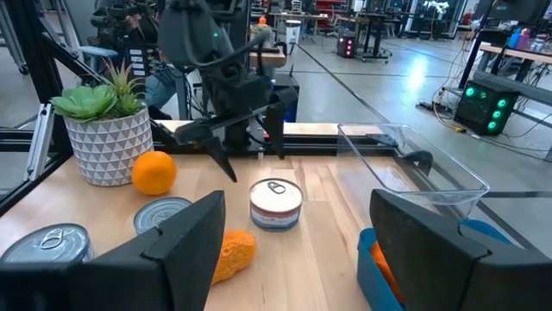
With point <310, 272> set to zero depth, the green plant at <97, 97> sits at 0.101 m.
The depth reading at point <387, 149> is 0.653 m.
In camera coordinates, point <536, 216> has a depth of 1.784 m.
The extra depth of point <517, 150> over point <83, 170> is 2.123 m.
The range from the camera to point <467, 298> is 0.062 m.
